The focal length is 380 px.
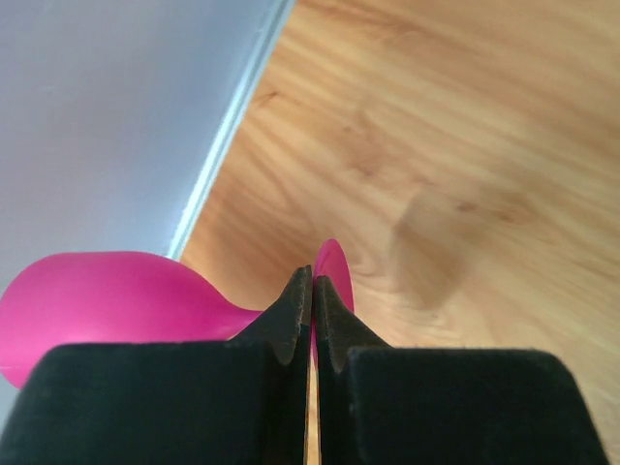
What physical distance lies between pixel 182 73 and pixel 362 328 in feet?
0.942

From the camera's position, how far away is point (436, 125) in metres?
0.224

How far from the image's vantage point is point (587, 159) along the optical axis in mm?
190

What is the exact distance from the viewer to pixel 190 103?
1.069 ft

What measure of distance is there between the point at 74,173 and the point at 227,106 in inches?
5.71

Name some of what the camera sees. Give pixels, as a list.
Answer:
- pink wine glass (107, 300)

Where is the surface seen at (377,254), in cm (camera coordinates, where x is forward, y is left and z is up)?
(24.9, -4.0, -1.2)

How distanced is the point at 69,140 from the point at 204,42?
12.8 cm

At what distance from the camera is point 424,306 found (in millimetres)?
236

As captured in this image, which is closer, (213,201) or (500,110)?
(500,110)

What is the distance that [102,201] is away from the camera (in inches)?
12.51

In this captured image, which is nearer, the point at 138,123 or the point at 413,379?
the point at 413,379

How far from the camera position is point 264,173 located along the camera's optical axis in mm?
288

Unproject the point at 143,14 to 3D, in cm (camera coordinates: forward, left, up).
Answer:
(25.4, 11.7, 15.1)

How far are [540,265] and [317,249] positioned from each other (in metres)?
0.139

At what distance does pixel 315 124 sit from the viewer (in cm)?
26.4

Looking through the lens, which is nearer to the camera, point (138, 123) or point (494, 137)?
point (494, 137)

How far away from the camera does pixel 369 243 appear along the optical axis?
0.825 ft
